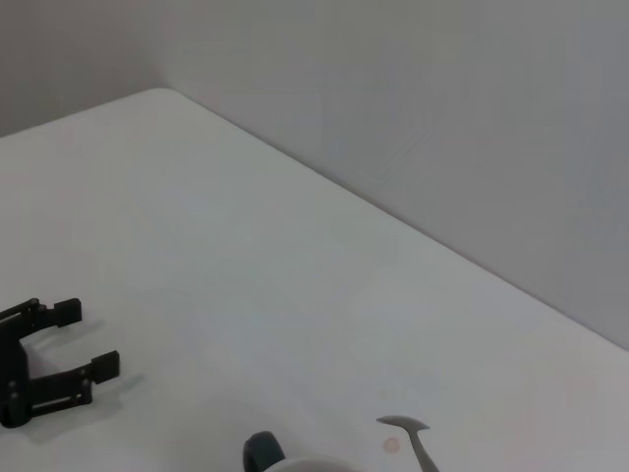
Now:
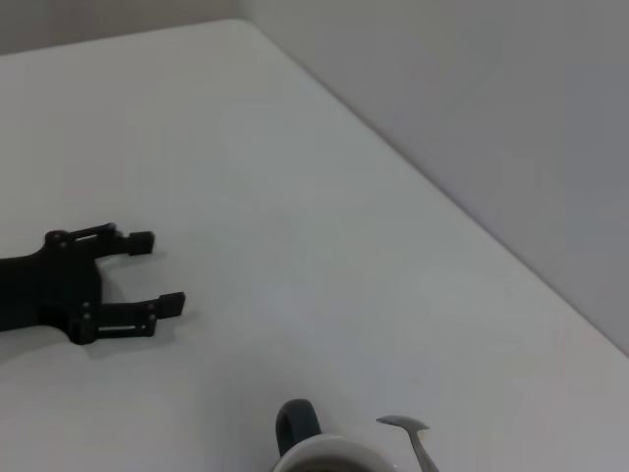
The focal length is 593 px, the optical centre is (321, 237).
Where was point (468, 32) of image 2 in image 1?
[362, 54]
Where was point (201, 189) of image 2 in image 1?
[132, 251]
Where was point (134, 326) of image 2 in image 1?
[69, 397]
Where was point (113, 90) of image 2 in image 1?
[30, 173]
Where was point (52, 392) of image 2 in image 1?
out of view
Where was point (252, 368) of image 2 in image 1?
[205, 418]
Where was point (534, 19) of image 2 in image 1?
[416, 28]
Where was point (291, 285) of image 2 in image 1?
[236, 328]
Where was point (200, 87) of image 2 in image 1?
[119, 155]
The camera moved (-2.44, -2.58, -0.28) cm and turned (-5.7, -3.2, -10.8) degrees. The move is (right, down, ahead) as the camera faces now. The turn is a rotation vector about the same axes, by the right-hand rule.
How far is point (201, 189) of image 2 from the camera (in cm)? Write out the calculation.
Same point in image 1: (132, 251)
Lens distortion: small
With the camera's turn undone = (132, 251) rotated by (5.7, 3.2, 10.8) degrees = (173, 160)
Parallax in y = 160 - 189 = -29 px
Pixels from centre = 160 - 237 = -77 px
Depth = (focal length × move down - pixels from centre × move ahead) / parallax = (593 × (-2.58) - (-77) × (-0.28)) / (-29) = (-1529.94 - 21.56) / (-29) = -1551.5 / (-29) = 53.5 cm
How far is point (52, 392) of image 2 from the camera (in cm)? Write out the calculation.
Same point in image 1: out of view, so can't triangulate
Estimated depth ≈ 39.0 cm
